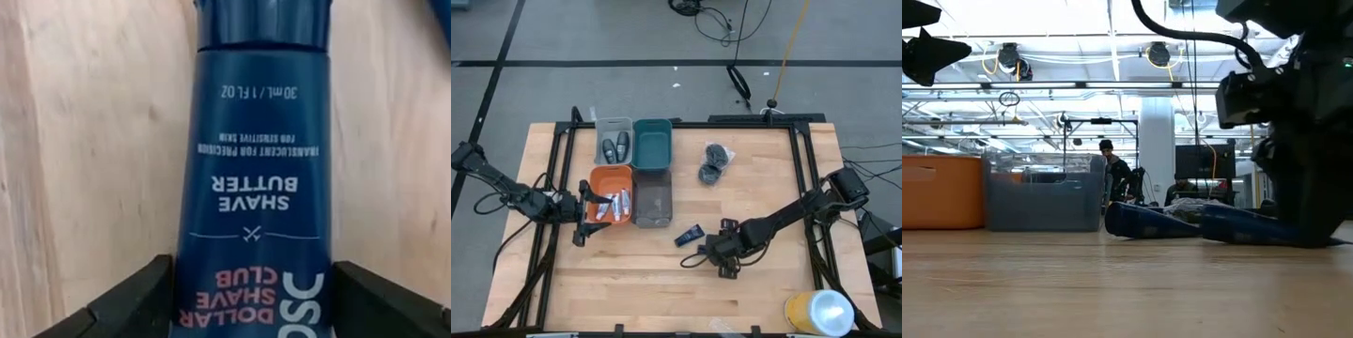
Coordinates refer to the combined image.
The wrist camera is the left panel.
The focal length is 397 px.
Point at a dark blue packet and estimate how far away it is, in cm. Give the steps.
Location: (252, 250)
Edge pixels: (184, 186), (330, 186)
Span in pixels = 330 − 184 = 146 px
Real span ≈ 3.4 cm
Depth = focal length × real span ÷ span in pixels = 397 × 3.4 ÷ 146 = 9.2 cm
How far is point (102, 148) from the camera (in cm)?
11.5
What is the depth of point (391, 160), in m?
0.105
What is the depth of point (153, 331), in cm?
8.5
